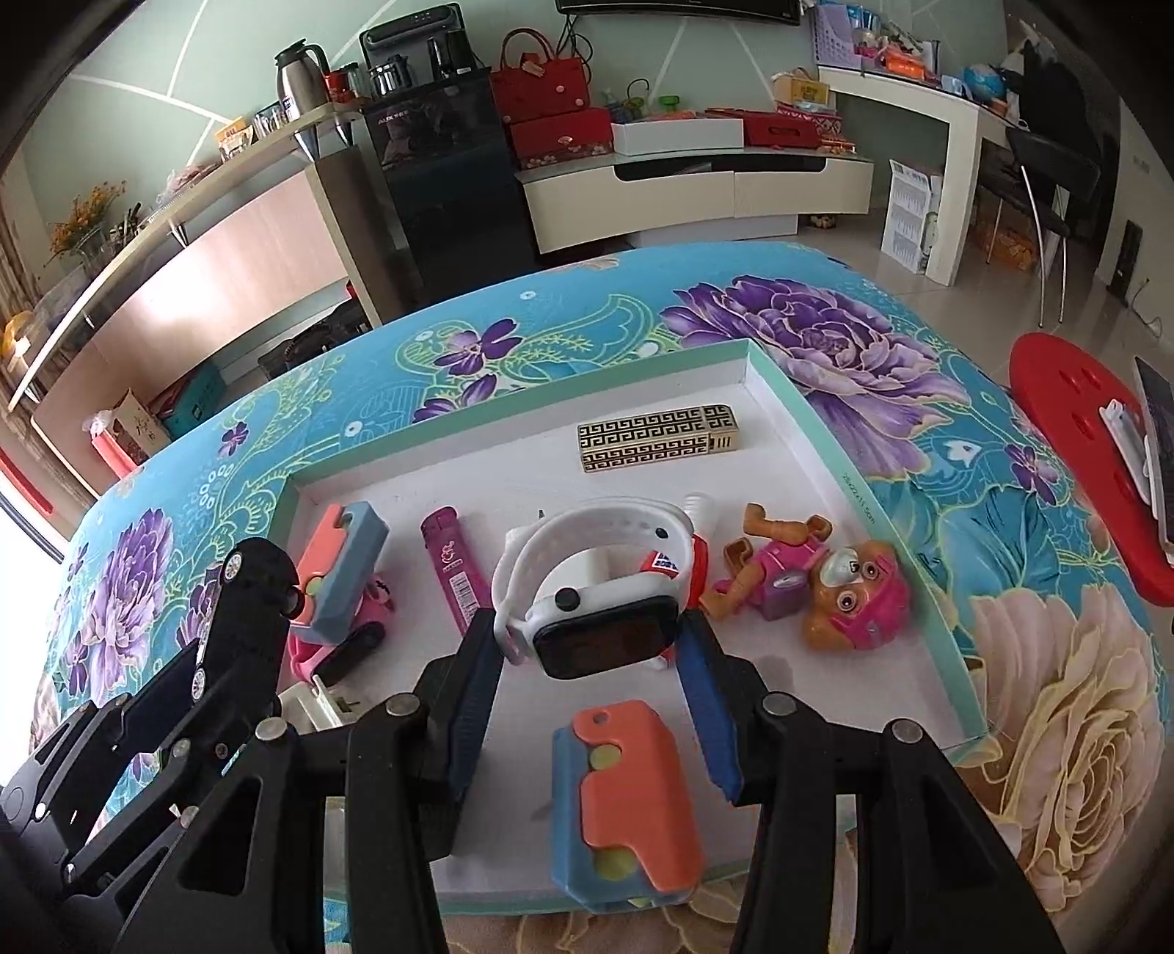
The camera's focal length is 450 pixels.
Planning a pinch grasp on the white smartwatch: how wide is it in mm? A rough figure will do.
Approximately 52 mm.
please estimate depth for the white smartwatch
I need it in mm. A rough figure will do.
101 mm.
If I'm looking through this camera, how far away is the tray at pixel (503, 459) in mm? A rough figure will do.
The tray at pixel (503, 459) sits about 245 mm away.
